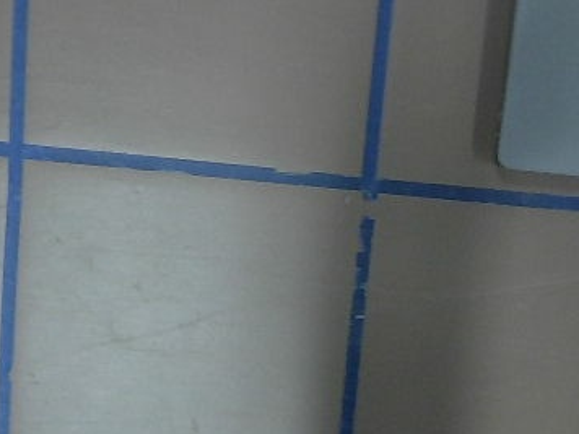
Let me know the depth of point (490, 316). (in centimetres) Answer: 51.2 cm, roughly.
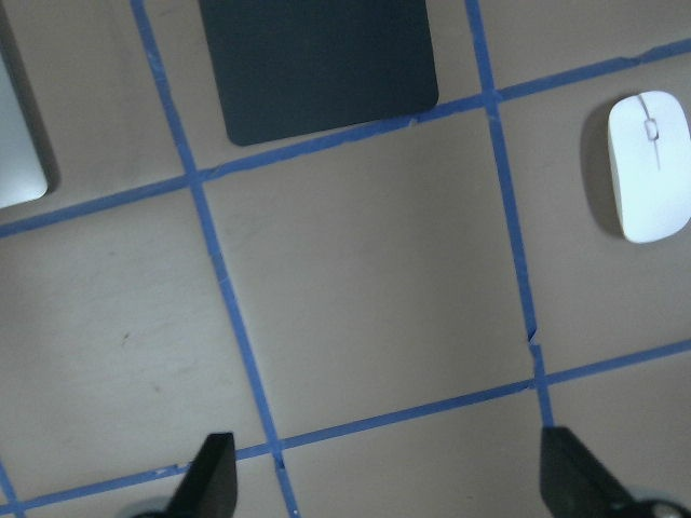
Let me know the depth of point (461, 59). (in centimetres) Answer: 37.7 cm, roughly.
